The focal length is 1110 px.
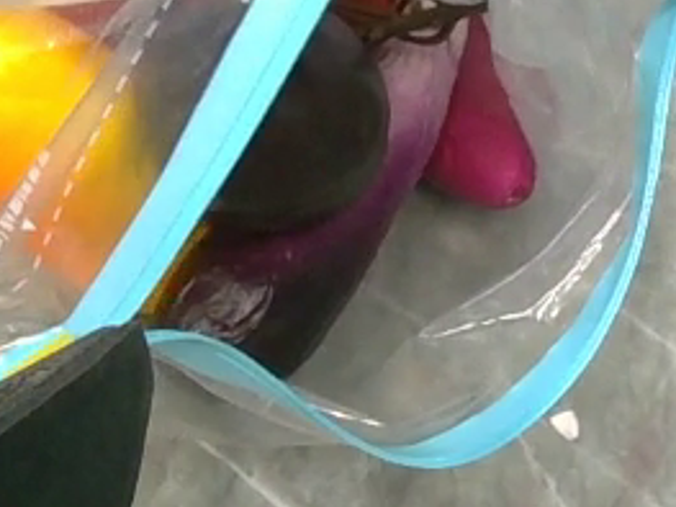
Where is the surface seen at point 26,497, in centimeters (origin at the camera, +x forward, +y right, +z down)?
(11.5, -3.0, 2.4)

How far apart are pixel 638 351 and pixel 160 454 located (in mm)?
153

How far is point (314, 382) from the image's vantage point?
1.156ft

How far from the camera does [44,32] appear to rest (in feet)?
0.912

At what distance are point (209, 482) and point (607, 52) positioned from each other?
238 millimetres

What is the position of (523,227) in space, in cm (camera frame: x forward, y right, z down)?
(38.9, 6.6, -0.9)

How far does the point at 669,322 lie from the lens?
1.189 feet

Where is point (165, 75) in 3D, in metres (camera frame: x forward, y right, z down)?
(0.269, -0.040, -0.042)

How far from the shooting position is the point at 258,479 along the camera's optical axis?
1.090 ft

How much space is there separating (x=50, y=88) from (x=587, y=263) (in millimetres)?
185

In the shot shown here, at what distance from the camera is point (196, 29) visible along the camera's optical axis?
267 mm

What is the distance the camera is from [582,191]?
39.9cm

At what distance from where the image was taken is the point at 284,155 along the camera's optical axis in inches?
11.19

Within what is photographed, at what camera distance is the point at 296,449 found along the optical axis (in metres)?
0.338

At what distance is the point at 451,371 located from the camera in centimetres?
35.3
